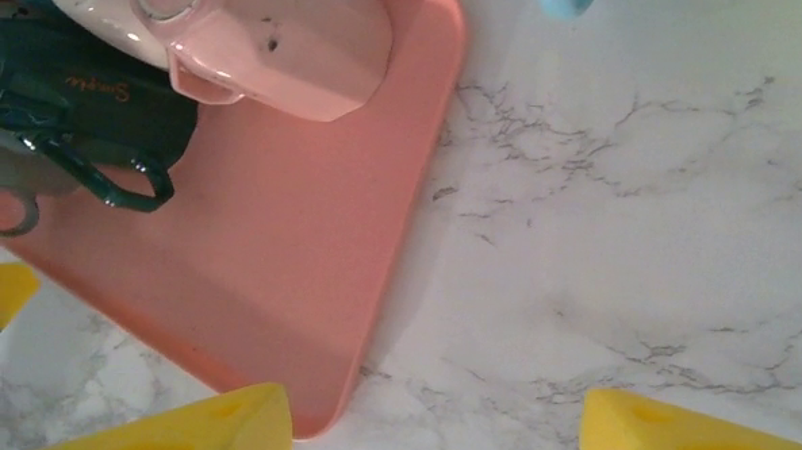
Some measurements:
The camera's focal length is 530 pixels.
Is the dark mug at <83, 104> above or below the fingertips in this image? above
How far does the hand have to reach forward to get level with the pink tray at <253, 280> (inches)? 8.3 in
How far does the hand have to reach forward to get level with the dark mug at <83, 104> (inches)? 8.9 in
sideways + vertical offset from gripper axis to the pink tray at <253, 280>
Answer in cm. 11.4 cm to the left; 10.8 cm down
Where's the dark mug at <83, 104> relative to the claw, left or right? left
